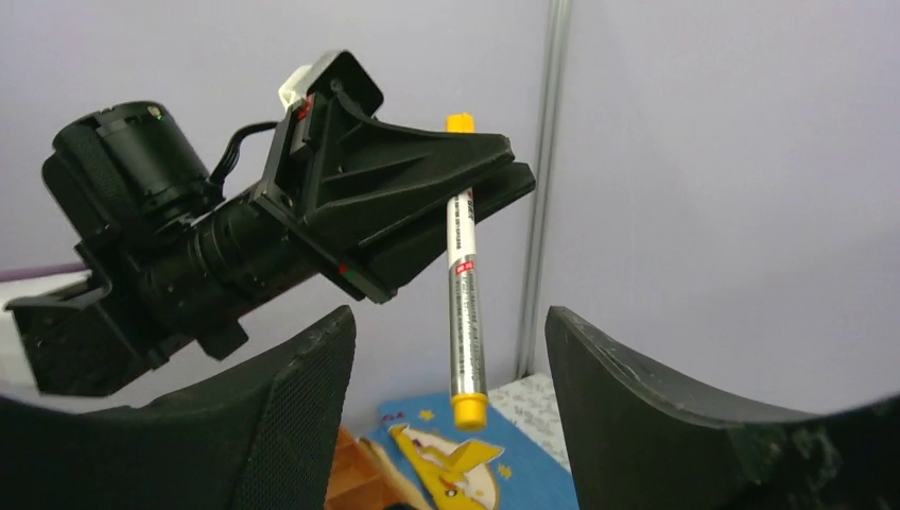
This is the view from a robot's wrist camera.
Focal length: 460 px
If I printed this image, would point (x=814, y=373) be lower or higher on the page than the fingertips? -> Lower.
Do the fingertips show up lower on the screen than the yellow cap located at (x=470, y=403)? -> No.
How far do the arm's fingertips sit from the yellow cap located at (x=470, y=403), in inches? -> 1.3 in.
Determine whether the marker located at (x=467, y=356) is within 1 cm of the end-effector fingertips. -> No.
